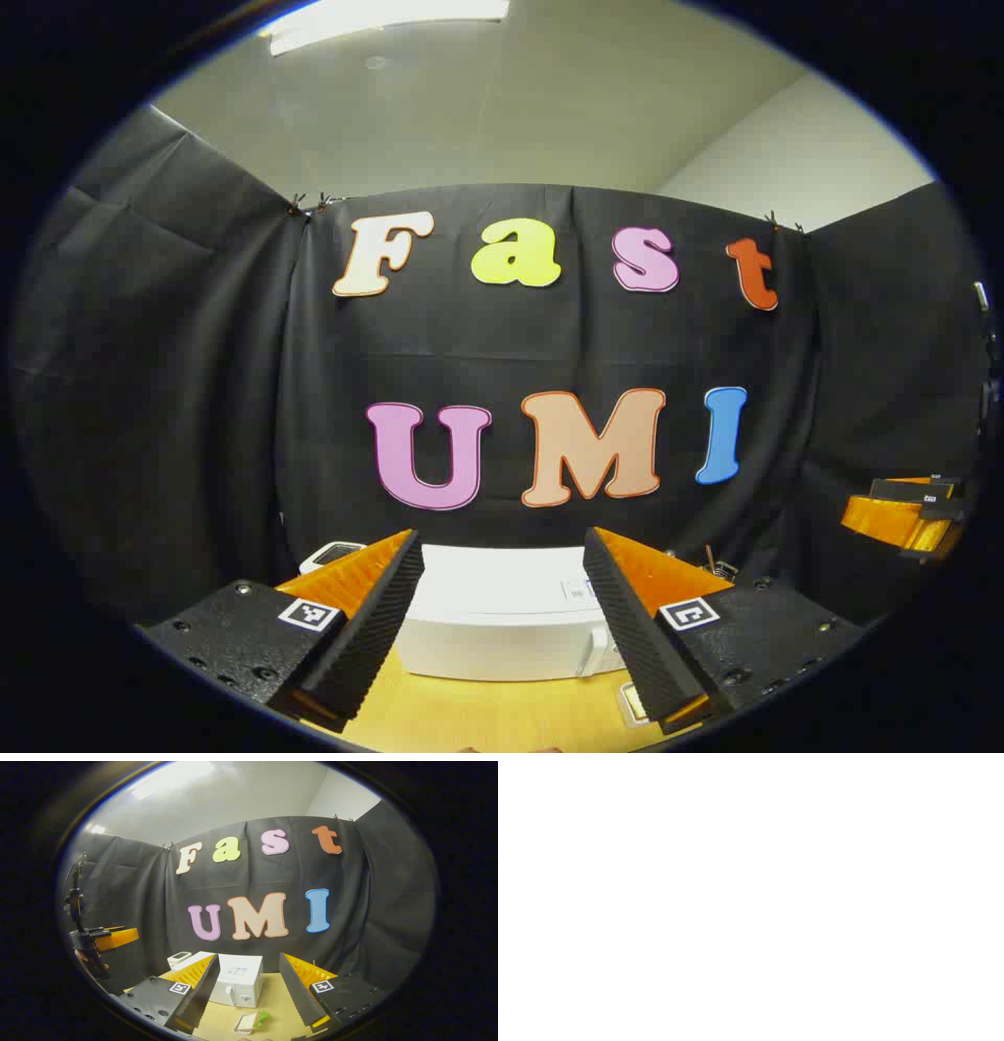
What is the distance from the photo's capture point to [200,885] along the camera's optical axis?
878mm

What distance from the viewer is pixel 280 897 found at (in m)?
0.73

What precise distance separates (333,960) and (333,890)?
574 mm

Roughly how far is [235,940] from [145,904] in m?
0.80

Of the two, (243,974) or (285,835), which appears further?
(285,835)

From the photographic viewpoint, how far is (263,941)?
2.524 ft

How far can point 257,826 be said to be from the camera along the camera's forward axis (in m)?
0.78

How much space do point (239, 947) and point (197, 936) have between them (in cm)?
35.1

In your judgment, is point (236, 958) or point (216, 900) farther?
point (216, 900)

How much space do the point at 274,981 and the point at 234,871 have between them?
2.869ft

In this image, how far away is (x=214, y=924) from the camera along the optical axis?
33.42 inches

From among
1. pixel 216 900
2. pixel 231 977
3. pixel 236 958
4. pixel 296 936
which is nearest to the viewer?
pixel 231 977

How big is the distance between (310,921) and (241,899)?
0.46m

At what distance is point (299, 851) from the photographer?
0.70 m

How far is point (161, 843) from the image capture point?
0.97 m

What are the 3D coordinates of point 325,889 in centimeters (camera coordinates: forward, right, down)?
(67.4, 47.5, -10.3)

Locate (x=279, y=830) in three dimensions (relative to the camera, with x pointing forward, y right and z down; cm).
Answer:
(73.4, 21.4, -60.5)

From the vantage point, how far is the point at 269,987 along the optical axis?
0.60 meters

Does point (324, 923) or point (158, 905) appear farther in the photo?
point (158, 905)

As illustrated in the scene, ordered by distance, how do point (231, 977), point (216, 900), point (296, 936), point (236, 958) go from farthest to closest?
point (216, 900)
point (296, 936)
point (236, 958)
point (231, 977)

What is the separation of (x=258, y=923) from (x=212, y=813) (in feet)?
3.87

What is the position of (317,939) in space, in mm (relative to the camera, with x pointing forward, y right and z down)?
(694, 438, 255)

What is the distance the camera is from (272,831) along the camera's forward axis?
746 millimetres
